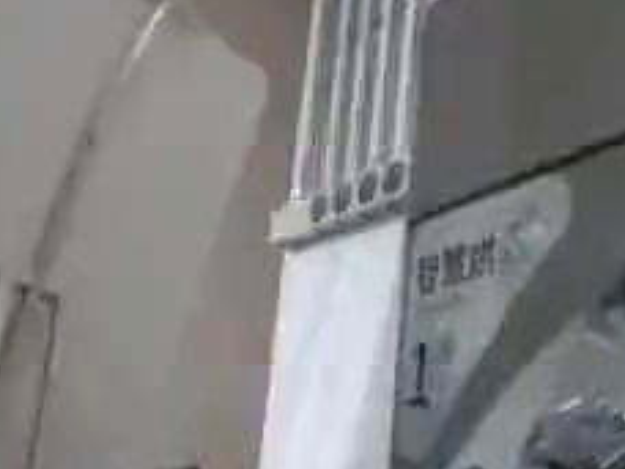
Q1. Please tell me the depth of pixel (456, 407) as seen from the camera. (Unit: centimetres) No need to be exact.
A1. 42 cm

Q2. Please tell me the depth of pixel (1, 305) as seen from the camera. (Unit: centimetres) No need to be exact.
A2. 166 cm

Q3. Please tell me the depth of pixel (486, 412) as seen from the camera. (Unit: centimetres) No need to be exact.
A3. 40 cm

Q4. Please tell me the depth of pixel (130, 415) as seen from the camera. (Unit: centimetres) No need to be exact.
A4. 193 cm

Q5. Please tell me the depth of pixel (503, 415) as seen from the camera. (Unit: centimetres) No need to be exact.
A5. 38 cm

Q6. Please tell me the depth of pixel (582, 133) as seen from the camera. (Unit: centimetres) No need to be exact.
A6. 39 cm

